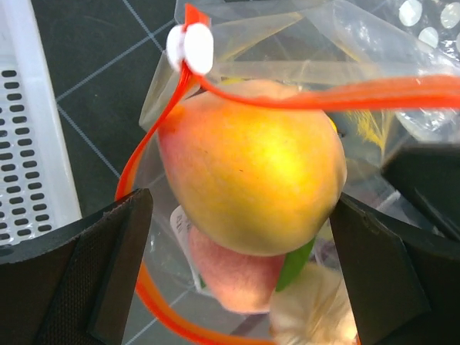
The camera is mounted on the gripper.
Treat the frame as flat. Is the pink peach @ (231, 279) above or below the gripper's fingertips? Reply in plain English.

In the frame, the pink peach @ (231, 279) is below the gripper's fingertips.

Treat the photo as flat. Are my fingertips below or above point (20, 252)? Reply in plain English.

In the photo, the fingertips are above point (20, 252).

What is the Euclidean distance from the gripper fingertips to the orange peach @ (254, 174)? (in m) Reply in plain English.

The straight-line distance between the gripper tips and the orange peach @ (254, 174) is 0.040 metres.

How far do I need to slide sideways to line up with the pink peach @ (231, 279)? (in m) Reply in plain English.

The lateral offset of the pink peach @ (231, 279) from the gripper fingertips is 0.005 metres left.

